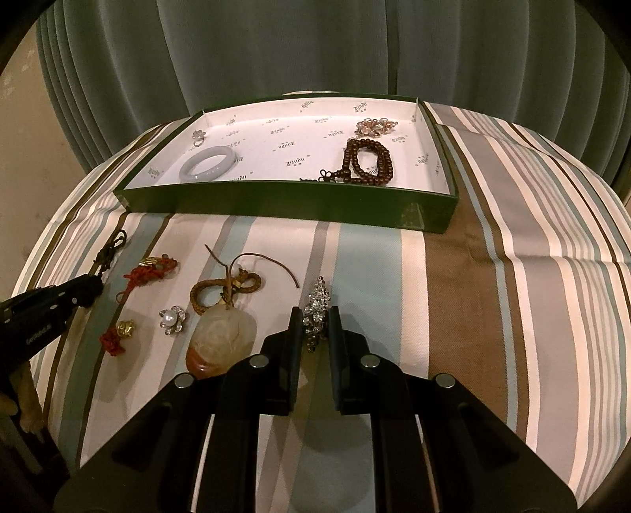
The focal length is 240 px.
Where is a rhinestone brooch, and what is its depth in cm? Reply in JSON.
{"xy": [316, 310], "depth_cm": 12.6}
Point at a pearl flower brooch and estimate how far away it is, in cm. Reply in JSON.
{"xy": [172, 319], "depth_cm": 13.3}
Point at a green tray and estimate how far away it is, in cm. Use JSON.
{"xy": [292, 199], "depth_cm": 16.2}
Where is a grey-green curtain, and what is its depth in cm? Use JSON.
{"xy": [316, 47], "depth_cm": 46.3}
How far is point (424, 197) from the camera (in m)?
0.134
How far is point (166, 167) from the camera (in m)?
0.268
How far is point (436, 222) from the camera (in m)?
0.147
